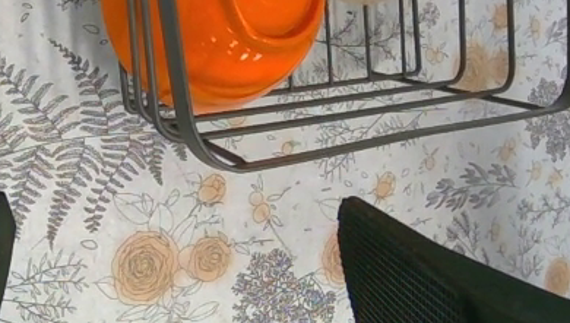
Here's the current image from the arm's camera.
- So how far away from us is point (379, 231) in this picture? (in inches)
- about 4.8 inches
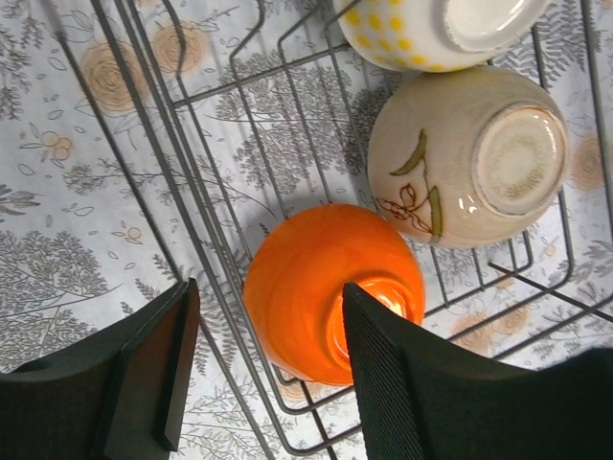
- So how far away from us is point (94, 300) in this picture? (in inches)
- about 9.9 inches
